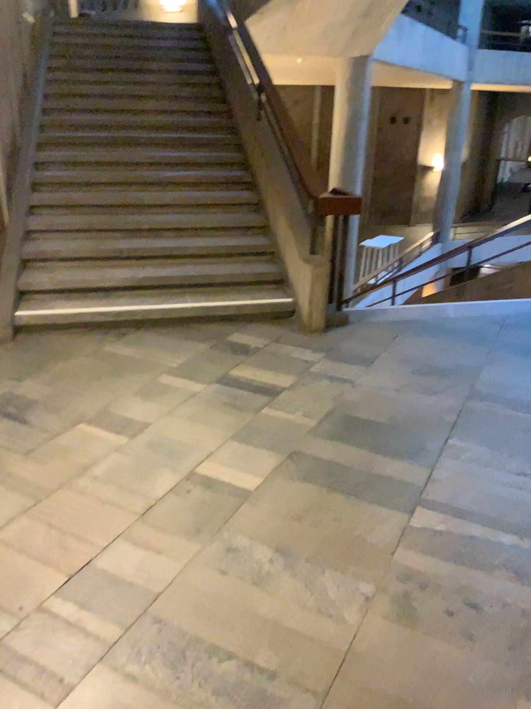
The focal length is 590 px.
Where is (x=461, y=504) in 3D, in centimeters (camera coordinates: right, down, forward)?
(78, 62, 234)

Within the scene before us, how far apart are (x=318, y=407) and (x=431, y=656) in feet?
5.14

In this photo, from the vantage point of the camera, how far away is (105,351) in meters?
3.72

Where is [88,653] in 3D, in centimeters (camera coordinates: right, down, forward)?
(-50, 87, 167)

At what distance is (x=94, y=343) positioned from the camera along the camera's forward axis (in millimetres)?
3840

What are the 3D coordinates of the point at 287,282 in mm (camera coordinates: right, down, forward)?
(175, -483, 4438)

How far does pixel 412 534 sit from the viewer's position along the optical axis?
7.14 feet

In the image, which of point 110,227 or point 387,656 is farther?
point 110,227

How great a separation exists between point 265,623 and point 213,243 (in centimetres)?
348

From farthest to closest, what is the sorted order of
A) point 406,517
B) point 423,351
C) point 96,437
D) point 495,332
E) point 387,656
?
1. point 495,332
2. point 423,351
3. point 96,437
4. point 406,517
5. point 387,656

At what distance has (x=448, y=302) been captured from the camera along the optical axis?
15.6 ft

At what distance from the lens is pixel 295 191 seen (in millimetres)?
4273

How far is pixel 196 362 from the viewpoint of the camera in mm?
3611

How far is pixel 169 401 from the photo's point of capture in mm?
3135

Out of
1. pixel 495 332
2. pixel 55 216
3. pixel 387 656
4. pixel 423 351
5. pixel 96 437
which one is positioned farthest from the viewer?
pixel 55 216

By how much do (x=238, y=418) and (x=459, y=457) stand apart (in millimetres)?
1076

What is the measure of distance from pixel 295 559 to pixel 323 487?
456 millimetres

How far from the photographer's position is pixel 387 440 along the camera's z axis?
9.25 ft

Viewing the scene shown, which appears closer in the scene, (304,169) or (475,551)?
(475,551)

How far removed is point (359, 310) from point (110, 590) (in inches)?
123

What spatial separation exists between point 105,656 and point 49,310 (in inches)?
112

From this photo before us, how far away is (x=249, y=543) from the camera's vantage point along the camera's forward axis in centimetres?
212
